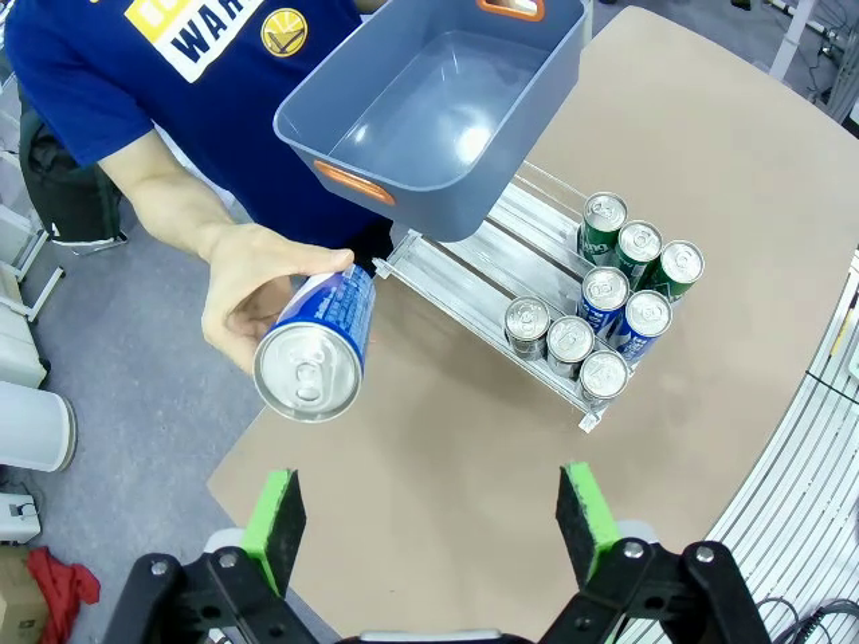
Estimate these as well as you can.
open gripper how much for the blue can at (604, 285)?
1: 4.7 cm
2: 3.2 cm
1
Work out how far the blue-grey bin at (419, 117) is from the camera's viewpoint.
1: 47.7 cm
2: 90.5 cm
1
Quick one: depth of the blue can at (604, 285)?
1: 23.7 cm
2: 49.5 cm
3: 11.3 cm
2
